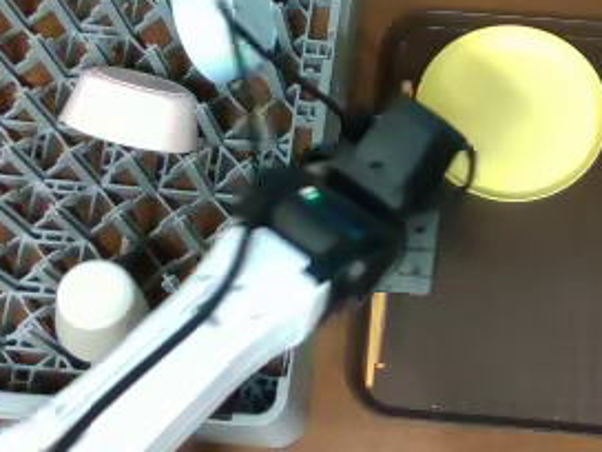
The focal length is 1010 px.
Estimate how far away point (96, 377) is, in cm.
45.8
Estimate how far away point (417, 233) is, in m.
0.72
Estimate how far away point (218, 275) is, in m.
0.51
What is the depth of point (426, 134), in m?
0.60
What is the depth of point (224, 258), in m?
0.51
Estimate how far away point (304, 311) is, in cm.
52.0
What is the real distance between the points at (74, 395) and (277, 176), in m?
0.16
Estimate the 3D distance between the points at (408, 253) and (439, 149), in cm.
12.3
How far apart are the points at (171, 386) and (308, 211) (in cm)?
12.5
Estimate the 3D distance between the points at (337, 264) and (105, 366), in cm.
12.7
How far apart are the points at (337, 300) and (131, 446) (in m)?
0.15
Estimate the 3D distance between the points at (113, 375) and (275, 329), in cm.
8.4
